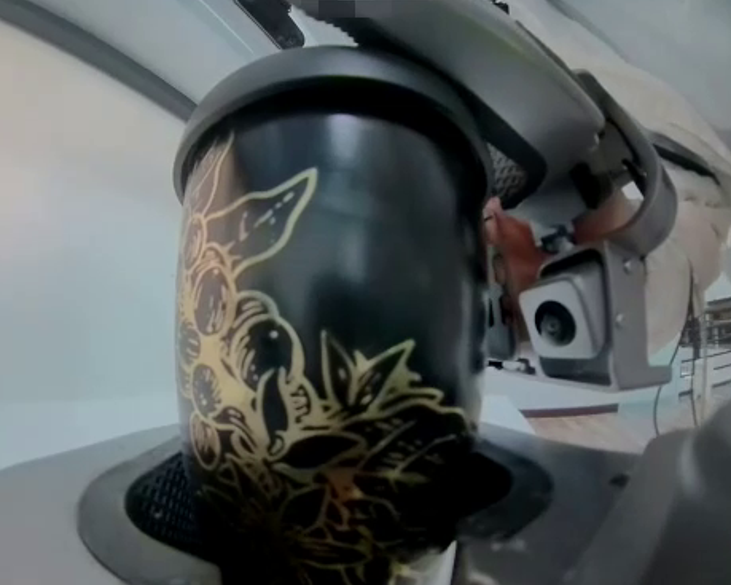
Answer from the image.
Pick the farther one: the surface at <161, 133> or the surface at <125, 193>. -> The surface at <161, 133>
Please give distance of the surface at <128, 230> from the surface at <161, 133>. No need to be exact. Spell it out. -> Forty-two centimetres
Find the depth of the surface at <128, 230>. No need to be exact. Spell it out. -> Fifty-three centimetres
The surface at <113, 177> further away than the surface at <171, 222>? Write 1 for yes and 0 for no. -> 0
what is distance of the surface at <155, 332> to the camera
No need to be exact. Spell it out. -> Sixty-one centimetres
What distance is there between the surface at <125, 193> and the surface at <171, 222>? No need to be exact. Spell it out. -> Twenty centimetres
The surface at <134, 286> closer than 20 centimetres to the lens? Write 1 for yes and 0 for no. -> 0
